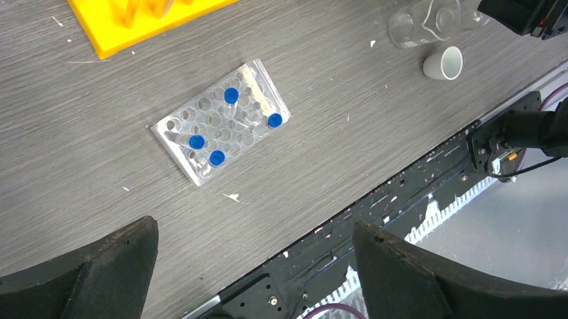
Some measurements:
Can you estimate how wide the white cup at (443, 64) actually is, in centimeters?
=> 3.7 centimeters
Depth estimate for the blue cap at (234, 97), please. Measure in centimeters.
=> 29.3 centimeters
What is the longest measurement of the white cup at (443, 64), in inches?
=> 2.1 inches
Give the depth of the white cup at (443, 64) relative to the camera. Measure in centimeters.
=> 45.4 centimeters
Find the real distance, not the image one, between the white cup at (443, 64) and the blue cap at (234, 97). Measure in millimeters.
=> 335 millimeters
